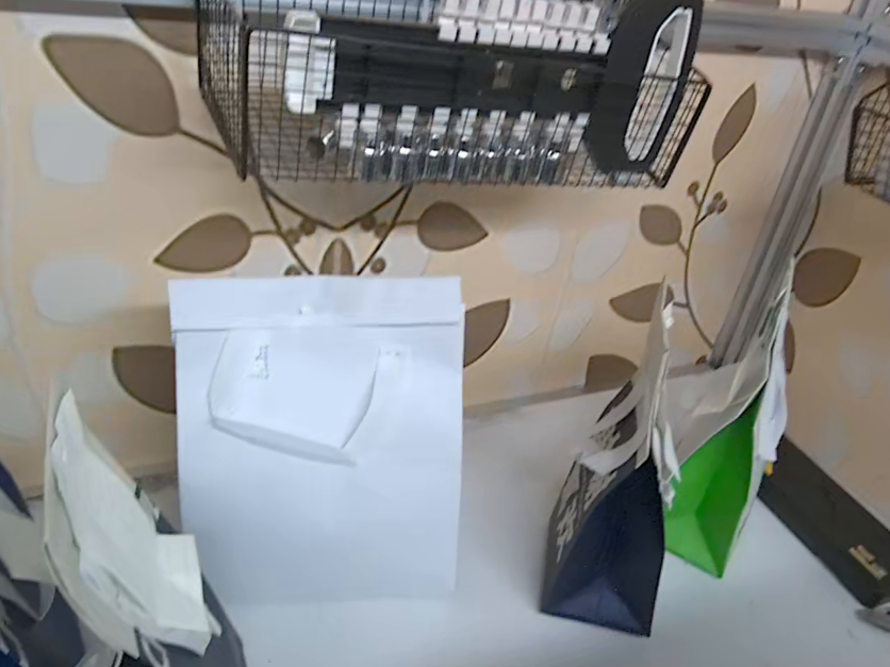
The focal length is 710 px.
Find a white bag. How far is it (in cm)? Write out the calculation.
Location: (314, 364)
Edges: (316, 278), (322, 599)
Apparent size = sqrt((322 - 316)^2 + (599 - 278)^2) = 321 px
Real size ≈ 25.3 cm
Depth = focal length * real size / apparent size = 710 * 25.3 / 321 = 56.0 cm
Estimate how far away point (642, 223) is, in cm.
84.5
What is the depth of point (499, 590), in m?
0.65
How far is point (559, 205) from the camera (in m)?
0.78
